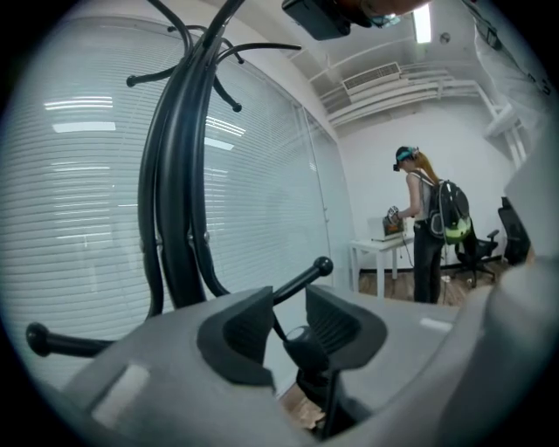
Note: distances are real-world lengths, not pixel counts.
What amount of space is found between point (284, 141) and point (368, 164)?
6.422 ft

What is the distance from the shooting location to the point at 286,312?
0.65m

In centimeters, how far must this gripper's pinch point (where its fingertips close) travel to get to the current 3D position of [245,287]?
48.6

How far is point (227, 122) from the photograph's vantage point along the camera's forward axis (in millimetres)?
545

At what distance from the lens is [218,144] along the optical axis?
0.51 metres

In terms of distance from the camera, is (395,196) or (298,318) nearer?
(298,318)

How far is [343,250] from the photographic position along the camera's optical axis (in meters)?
1.49

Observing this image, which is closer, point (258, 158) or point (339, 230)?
point (258, 158)

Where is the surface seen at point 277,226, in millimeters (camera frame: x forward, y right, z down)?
(709, -30, 22)

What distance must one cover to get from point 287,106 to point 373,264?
8.696 ft

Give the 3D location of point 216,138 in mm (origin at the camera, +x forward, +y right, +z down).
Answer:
(497, -301, -380)

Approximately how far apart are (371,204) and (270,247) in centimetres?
211.8

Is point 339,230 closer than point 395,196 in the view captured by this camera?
Yes

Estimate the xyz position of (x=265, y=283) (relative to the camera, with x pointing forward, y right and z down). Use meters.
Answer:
(0.590, -0.081, 0.290)

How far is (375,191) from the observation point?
1.97 m

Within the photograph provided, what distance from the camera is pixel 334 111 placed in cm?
217.3

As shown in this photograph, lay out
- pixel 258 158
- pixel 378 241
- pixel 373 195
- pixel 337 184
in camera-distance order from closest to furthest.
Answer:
pixel 258 158
pixel 378 241
pixel 337 184
pixel 373 195

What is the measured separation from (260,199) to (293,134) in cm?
77.6

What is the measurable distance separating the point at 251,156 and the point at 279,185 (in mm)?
231

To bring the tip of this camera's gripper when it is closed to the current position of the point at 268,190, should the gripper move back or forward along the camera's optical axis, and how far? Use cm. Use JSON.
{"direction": "forward", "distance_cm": 59.0}

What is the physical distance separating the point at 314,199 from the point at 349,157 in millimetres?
1820

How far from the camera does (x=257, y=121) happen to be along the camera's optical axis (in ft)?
2.31

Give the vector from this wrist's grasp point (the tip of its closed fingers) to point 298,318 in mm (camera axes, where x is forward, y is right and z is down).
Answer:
(594, 86, 539)

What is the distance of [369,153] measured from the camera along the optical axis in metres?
2.00

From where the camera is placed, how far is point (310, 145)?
1238 millimetres

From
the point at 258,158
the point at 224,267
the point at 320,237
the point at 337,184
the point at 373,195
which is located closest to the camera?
the point at 224,267

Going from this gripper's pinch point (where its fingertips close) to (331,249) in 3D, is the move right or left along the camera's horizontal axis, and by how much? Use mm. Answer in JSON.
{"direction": "right", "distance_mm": 458}
